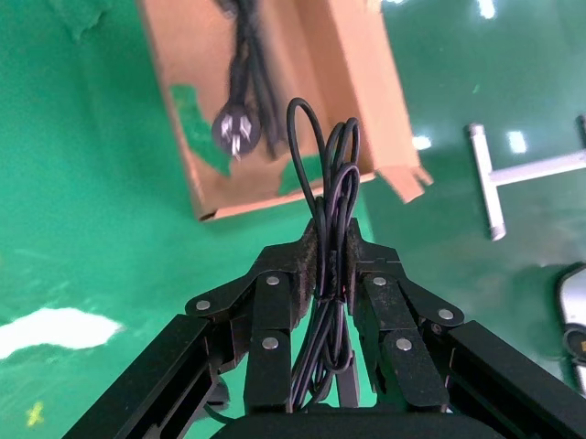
depth reading for pixel (x=527, y=248)	583 mm
depth reading for the plug at (x=234, y=133)	398 mm
depth reading for pixel (x=179, y=213)	365 mm
depth reading for the box at (x=196, y=55)	390 mm
depth reading for pixel (x=507, y=88)	615 mm
depth reading for pixel (x=519, y=267)	570 mm
pixel (x=482, y=70) to the box at (x=196, y=55) dist	434 mm
